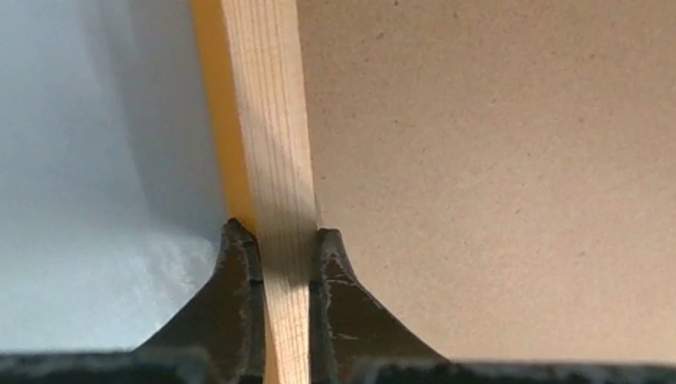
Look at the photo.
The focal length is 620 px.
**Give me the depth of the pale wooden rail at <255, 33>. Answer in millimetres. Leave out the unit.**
115

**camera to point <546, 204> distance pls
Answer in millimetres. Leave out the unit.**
213

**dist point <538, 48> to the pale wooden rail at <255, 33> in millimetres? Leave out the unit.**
95

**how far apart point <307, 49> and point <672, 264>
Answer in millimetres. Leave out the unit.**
224

